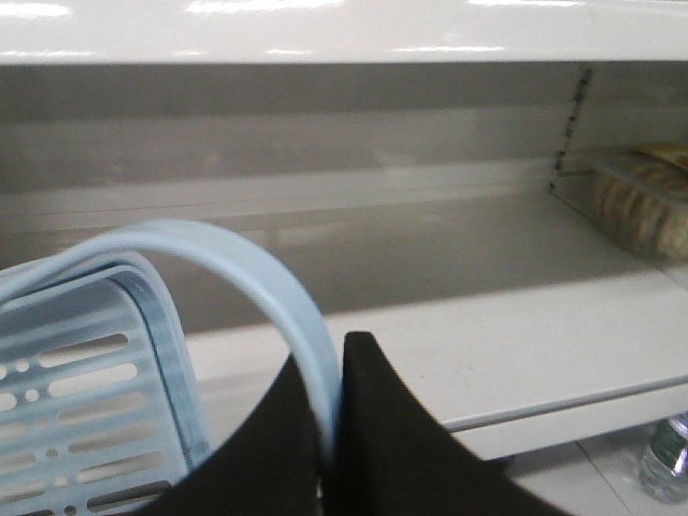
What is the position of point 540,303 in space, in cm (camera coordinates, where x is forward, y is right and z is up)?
(54.9, 21.5, -7.2)

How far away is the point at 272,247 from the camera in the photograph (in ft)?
1.945

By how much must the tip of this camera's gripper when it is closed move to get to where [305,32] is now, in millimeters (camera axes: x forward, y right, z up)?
(95, -11, 112)

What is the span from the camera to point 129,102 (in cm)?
54.6

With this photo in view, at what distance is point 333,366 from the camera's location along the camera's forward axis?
4.07 inches

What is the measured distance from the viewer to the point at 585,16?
0.252 metres

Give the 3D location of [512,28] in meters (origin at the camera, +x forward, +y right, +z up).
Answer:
(0.242, 0.082, 0.094)

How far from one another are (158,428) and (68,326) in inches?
2.88

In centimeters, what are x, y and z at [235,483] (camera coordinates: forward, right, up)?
(6.3, -1.1, -3.0)

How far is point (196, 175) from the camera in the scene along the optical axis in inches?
23.97

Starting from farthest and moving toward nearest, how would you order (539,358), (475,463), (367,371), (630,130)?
(630,130) > (539,358) > (367,371) > (475,463)

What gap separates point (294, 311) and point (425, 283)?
46.9 cm

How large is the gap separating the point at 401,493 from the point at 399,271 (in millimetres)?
522

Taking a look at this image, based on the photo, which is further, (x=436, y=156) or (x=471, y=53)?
(x=436, y=156)

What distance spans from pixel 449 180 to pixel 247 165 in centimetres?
27.0

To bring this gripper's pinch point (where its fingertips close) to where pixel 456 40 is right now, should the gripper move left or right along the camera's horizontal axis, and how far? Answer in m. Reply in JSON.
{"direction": "right", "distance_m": 0.055}

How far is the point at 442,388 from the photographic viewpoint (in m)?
0.433

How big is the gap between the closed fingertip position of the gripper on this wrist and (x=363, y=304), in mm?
402

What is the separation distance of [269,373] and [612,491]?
1.454ft

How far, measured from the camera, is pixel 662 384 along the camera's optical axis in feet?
1.542

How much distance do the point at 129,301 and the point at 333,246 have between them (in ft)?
1.336

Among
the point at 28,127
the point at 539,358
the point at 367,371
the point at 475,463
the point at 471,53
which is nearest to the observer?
the point at 475,463

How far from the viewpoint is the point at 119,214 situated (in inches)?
23.78

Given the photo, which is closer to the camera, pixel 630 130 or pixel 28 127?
pixel 28 127

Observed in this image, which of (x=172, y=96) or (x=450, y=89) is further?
(x=450, y=89)

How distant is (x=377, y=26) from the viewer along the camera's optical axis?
0.224m

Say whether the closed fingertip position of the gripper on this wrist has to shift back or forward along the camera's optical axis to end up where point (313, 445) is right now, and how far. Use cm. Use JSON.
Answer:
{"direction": "back", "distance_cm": 4.2}
